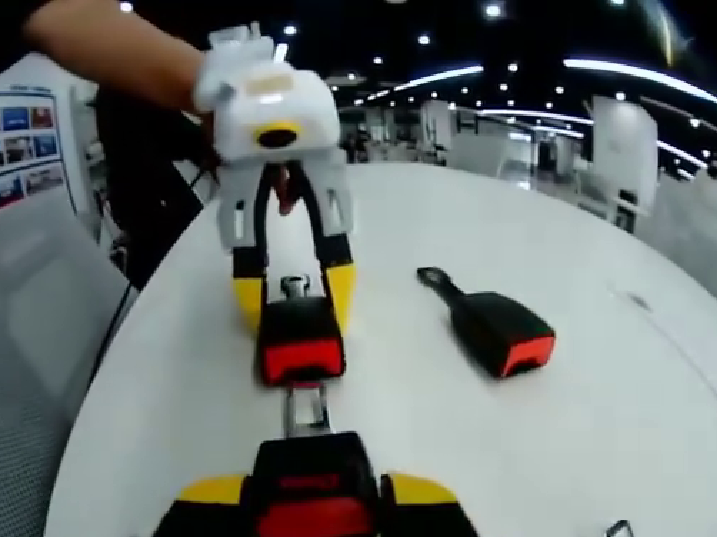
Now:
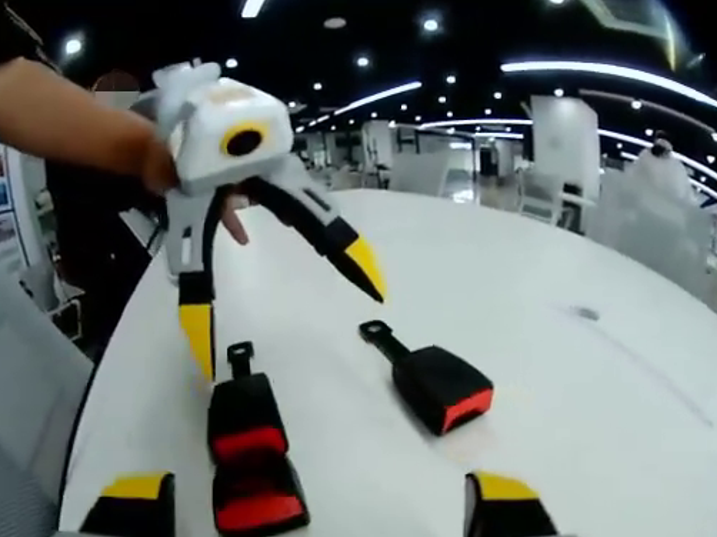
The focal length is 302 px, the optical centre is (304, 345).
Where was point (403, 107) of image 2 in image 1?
[464, 91]
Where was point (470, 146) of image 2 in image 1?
[530, 138]
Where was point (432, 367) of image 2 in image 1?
[493, 307]
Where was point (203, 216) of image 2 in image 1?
moved
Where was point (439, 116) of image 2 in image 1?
[500, 103]
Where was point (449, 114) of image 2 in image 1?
[510, 103]
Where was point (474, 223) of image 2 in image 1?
[531, 207]
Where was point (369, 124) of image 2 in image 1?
[429, 104]
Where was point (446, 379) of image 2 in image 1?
[509, 320]
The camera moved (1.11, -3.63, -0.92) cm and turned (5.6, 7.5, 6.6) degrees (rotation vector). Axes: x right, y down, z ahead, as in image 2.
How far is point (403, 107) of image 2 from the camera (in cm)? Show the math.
Same point in image 1: (464, 91)
Lens distortion: too large to triangulate
Depth ≈ 459.1 cm
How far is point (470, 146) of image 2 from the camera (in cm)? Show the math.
Same point in image 1: (530, 138)
Lens distortion: too large to triangulate
Depth ≈ 425.6 cm
